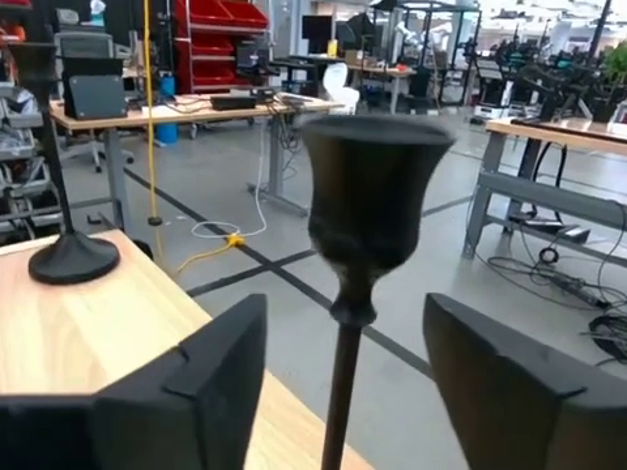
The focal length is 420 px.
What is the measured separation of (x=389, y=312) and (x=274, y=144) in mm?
1528

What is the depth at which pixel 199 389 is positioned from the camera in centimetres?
6.0

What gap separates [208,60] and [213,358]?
4866 millimetres

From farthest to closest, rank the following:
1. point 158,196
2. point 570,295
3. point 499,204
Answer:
point 158,196 > point 499,204 > point 570,295

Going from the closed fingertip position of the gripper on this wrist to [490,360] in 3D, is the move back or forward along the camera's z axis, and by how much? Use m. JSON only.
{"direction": "back", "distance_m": 0.034}

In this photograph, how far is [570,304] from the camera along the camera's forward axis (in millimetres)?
2180

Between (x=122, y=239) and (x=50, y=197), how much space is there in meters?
1.883

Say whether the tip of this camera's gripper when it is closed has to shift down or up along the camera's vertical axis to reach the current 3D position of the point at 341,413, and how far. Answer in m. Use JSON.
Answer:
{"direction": "down", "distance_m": 0.029}

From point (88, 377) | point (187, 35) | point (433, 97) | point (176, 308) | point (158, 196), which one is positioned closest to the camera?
point (88, 377)

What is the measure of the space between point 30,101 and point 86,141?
213.5 centimetres

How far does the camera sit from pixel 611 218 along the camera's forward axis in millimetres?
2068

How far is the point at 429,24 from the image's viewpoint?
573.7 cm

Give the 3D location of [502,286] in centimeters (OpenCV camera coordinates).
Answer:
(102.3, 28.1, 232.0)

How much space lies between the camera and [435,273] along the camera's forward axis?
2.394 m

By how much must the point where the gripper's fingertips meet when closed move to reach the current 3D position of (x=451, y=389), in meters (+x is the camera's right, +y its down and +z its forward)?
(0.022, 0.014, -0.018)

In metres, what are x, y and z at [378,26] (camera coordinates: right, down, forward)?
(0.894, -2.898, 5.910)

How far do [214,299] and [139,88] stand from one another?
55.50 inches

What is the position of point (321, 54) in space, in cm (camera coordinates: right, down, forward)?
(10.0, -223.4, 523.9)

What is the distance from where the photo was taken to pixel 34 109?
5.737 ft

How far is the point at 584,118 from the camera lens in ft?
8.413

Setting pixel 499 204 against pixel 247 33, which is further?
pixel 247 33

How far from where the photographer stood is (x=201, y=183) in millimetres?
3454

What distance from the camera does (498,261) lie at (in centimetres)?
257.3

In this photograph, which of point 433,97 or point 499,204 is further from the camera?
point 433,97

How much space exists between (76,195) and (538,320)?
3.006m

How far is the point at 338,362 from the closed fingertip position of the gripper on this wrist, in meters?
0.014

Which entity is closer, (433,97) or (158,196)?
(158,196)
